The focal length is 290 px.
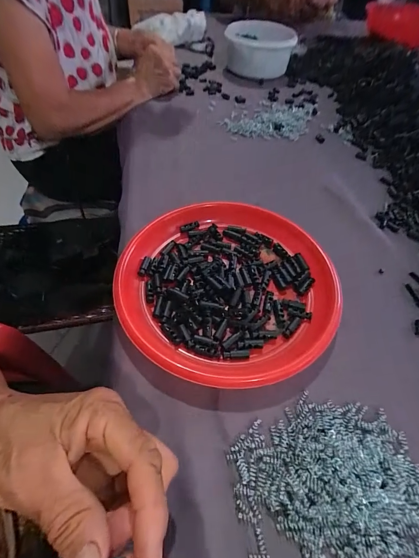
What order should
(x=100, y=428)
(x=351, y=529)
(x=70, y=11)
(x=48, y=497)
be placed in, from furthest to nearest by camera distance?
(x=70, y=11) > (x=351, y=529) > (x=100, y=428) > (x=48, y=497)

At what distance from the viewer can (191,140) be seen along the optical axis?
55.5 centimetres

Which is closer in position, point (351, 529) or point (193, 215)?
point (351, 529)

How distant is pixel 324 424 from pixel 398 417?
0.07 m

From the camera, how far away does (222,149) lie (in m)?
0.57

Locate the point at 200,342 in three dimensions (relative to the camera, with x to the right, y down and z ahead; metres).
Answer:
(-0.008, 0.061, 0.274)

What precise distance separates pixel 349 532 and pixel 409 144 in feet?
1.75

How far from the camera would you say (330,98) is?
650 mm

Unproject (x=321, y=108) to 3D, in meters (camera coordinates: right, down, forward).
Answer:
(0.237, -0.361, 0.609)

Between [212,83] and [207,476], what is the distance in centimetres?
73.2

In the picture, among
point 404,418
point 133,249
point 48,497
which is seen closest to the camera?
point 48,497

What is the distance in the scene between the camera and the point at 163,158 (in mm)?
623

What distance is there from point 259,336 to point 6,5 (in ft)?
1.71

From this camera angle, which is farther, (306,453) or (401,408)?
(401,408)

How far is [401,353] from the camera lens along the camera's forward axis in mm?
281

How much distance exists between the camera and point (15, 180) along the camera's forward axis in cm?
172.9

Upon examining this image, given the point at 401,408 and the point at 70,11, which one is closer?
the point at 401,408

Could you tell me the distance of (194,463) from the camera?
222mm

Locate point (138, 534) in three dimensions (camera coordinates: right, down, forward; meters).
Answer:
(-0.032, 0.115, 0.129)

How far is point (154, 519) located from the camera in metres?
0.13

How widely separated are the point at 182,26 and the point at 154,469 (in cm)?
101.0

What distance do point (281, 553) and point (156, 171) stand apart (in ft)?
2.19

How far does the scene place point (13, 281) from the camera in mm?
504
